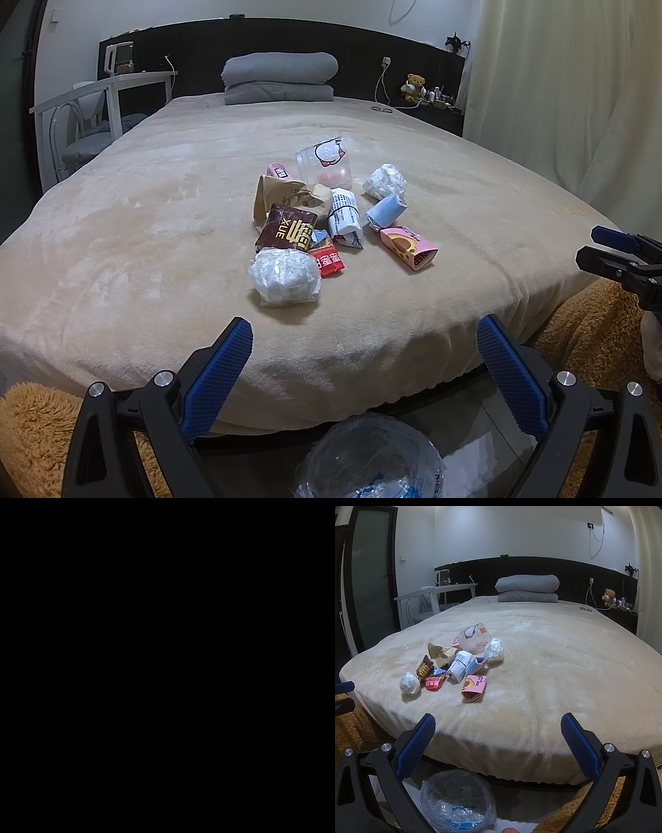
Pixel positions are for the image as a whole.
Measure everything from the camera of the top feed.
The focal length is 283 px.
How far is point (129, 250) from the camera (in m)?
0.242
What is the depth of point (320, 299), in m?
0.262
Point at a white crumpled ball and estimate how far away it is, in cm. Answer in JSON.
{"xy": [284, 277], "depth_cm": 22.3}
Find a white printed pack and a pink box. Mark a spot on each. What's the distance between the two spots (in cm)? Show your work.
White printed pack: at (345, 219), depth ~ 32.3 cm
Pink box: at (409, 247), depth ~ 31.3 cm
Difference across the image ~ 7.9 cm
Depth difference = 32.3 - 31.3 = 1.0 cm
Distance = sqrt(difference across the image**2 + depth difference**2) = sqrt(7.9**2 + 1.0**2) = 8.0 cm
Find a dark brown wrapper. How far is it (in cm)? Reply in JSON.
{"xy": [287, 228], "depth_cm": 27.3}
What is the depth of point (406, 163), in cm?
61.3
